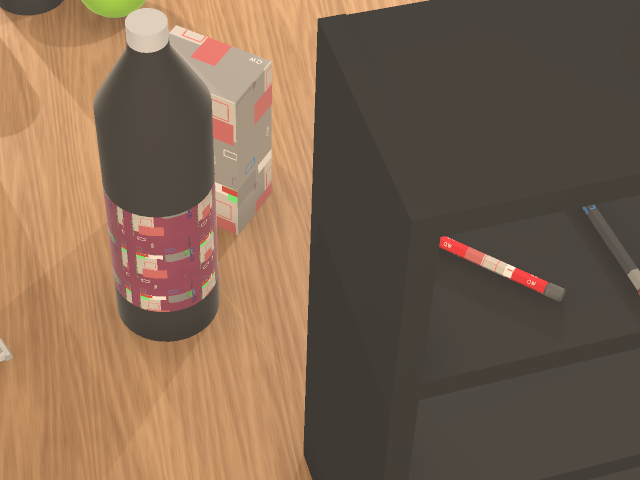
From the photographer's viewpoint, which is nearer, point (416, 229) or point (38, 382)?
point (416, 229)

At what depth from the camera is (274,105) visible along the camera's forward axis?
56.45 inches

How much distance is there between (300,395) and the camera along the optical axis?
47.38 inches

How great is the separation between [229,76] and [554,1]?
42.5 centimetres

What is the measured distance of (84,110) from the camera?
4.665 feet

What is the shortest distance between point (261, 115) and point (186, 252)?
0.163m

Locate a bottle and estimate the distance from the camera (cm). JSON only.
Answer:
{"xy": [159, 185], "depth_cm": 109.5}

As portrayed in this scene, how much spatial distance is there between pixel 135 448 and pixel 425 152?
19.49 inches

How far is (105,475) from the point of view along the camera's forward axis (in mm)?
1148

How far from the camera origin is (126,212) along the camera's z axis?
1.125 m

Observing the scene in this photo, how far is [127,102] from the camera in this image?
1.056 m

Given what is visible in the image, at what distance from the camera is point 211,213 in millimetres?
1161

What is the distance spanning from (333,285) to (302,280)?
352 millimetres

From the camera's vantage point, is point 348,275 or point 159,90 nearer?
point 348,275

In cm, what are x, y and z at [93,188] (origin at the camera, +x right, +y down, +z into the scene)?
(-20.9, -4.7, 135.3)

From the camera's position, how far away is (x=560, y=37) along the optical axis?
32.66 inches

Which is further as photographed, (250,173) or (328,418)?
(250,173)

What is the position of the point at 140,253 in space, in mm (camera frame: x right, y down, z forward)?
(-141, 11, 1156)
